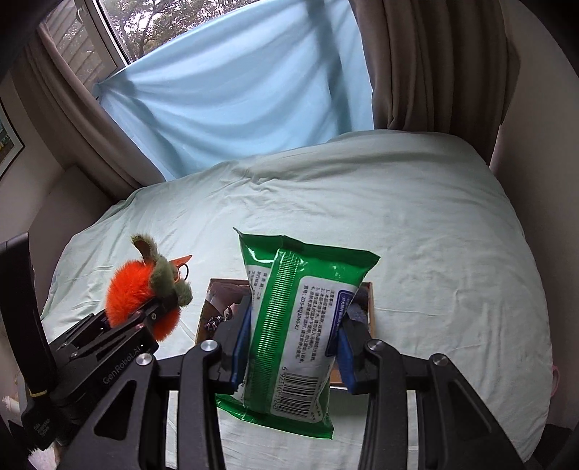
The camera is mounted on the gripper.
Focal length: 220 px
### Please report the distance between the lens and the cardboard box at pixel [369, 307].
0.331 m

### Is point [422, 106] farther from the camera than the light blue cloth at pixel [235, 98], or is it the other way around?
The light blue cloth at pixel [235, 98]

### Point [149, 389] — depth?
0.050 m

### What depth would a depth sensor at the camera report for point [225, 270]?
0.558 m

